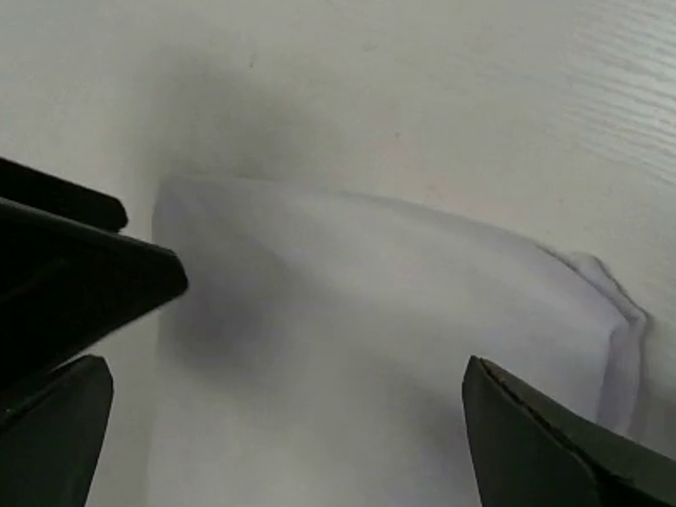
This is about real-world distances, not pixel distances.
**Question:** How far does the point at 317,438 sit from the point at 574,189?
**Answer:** Roughly 16.2 cm

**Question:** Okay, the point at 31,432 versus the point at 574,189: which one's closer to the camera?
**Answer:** The point at 31,432

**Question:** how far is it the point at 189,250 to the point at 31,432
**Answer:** Roughly 26.3 cm

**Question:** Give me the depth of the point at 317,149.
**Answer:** Roughly 30.8 cm

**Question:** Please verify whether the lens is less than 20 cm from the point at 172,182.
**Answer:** Nope

